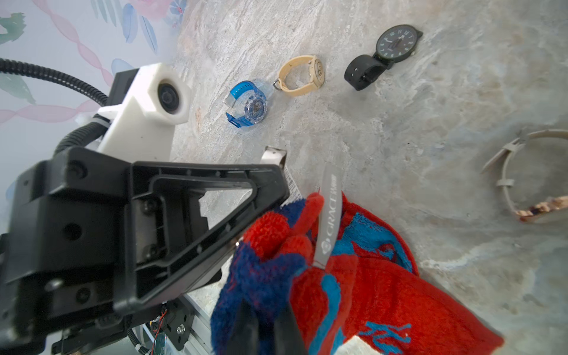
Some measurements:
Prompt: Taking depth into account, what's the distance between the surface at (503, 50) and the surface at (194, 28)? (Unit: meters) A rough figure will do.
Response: ~0.59 meters.

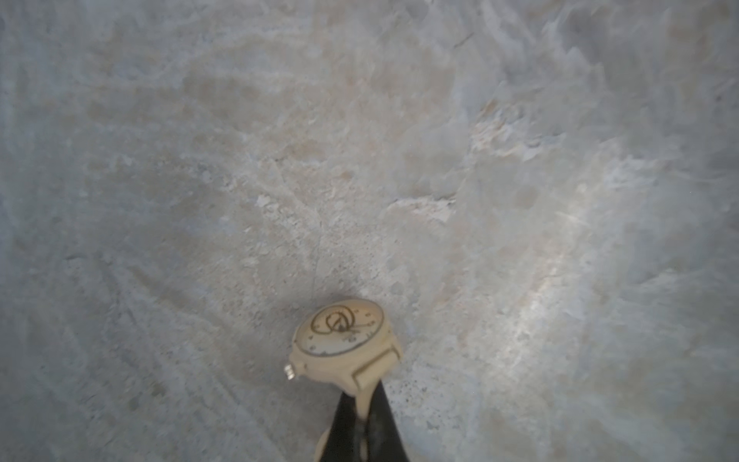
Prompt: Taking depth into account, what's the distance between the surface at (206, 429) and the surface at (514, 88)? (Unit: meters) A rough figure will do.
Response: ~0.18 meters.

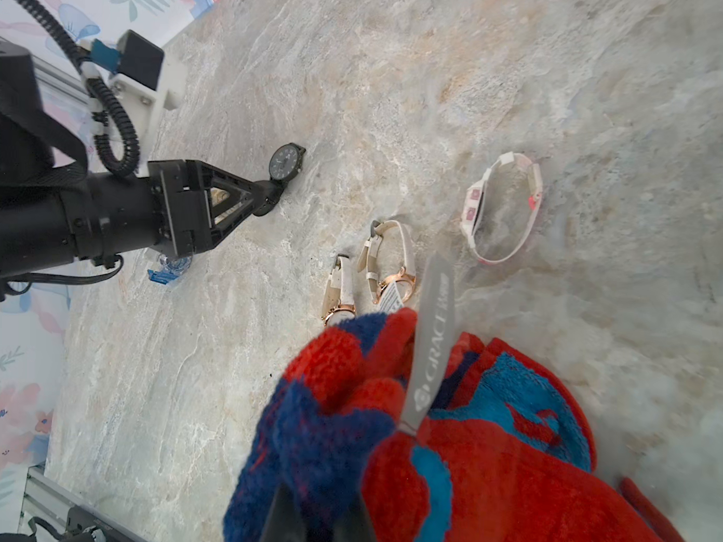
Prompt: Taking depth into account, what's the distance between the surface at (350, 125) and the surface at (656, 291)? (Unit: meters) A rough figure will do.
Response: ~0.27 meters.

